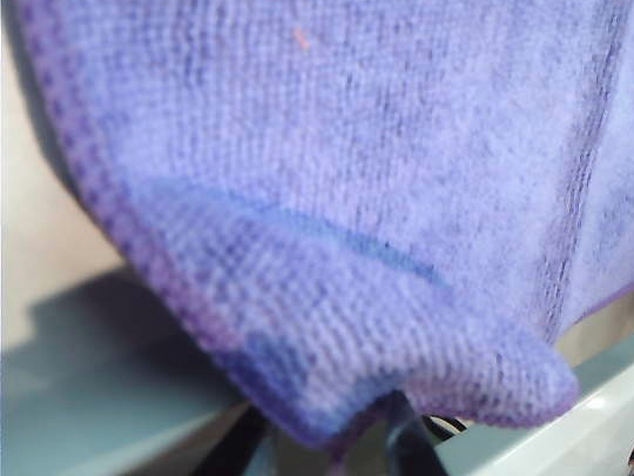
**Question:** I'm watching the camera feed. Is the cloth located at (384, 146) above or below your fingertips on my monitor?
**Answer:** above

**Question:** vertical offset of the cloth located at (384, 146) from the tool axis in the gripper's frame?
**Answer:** up by 1.5 inches

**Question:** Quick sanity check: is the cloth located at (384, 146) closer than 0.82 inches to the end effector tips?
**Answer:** no

